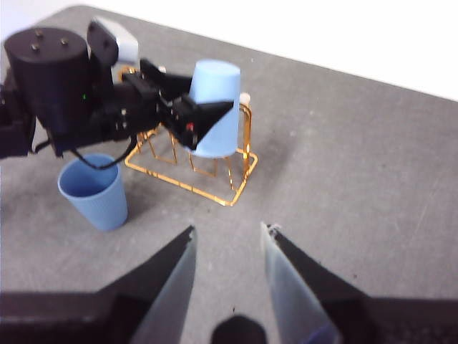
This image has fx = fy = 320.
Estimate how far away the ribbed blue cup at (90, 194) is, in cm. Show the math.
True size: about 7.4 cm
Opposite edges: (68, 199), (123, 188)
Apparent size = sqrt((123 - 68)^2 + (199 - 188)^2) = 56 px
Depth = focal length * true size / apparent size = 320 * 7.4 / 56 = 42.3 cm
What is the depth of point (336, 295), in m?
0.081
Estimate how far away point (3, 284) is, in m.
0.455
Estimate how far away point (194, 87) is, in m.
0.368
